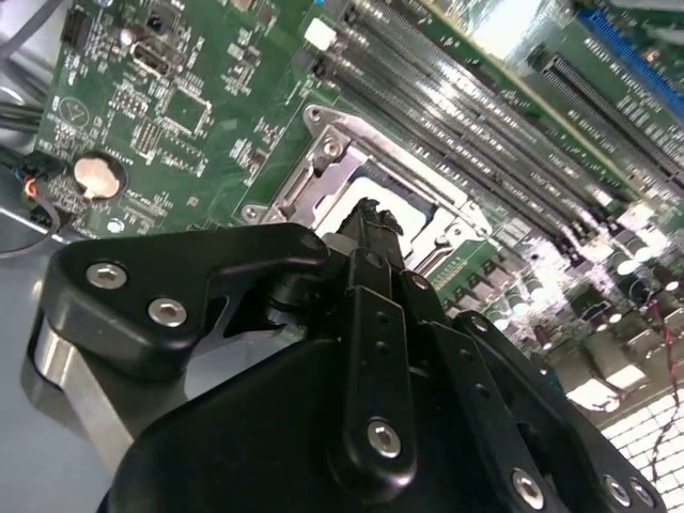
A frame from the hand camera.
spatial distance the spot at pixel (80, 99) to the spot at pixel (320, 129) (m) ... 0.101
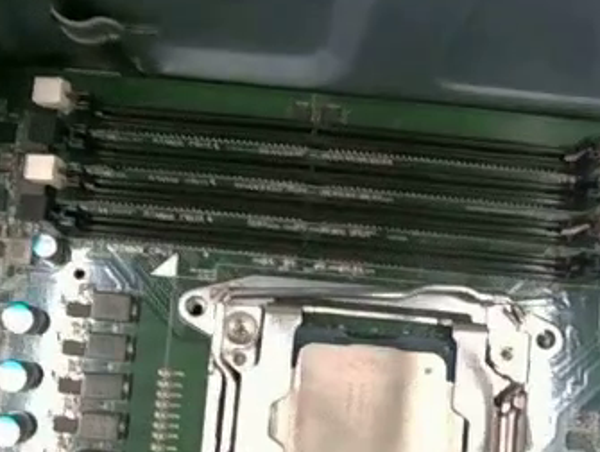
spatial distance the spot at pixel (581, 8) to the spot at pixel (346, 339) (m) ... 0.093
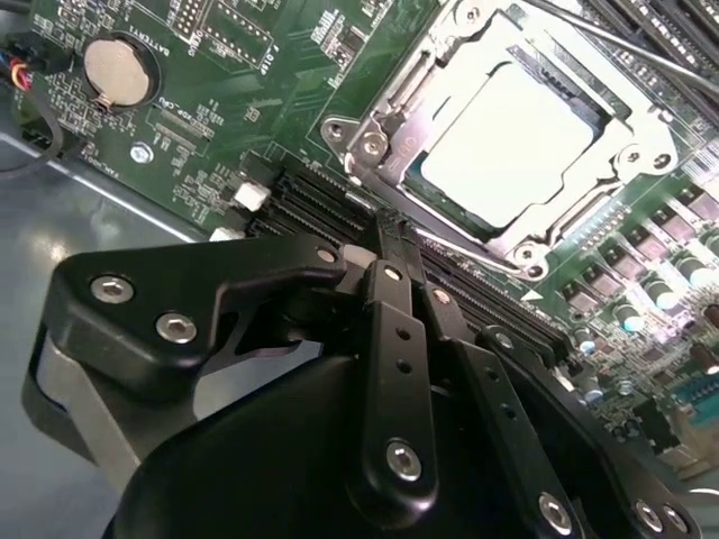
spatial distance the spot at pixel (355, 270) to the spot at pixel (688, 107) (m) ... 0.116
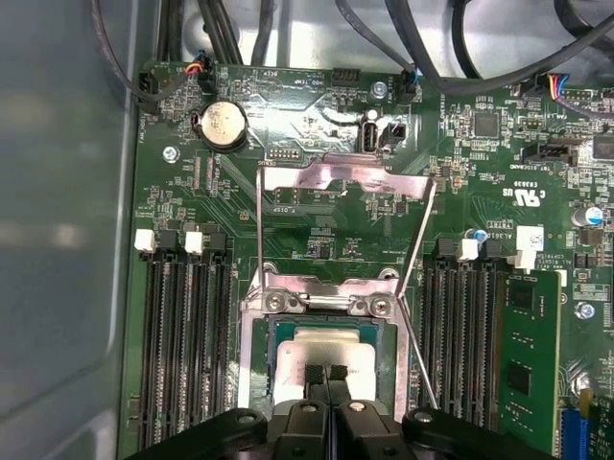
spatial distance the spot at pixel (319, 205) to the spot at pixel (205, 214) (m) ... 0.052
